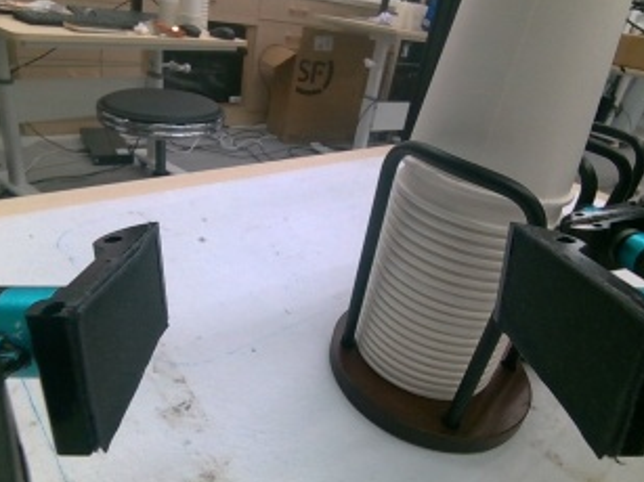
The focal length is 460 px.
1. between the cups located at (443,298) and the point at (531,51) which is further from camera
The cups located at (443,298)
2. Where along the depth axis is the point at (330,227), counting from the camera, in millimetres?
401 mm
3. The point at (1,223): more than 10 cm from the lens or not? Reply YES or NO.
YES
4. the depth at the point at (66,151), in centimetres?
206 cm
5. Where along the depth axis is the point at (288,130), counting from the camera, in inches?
108 in
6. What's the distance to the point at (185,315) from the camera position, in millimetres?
264 mm
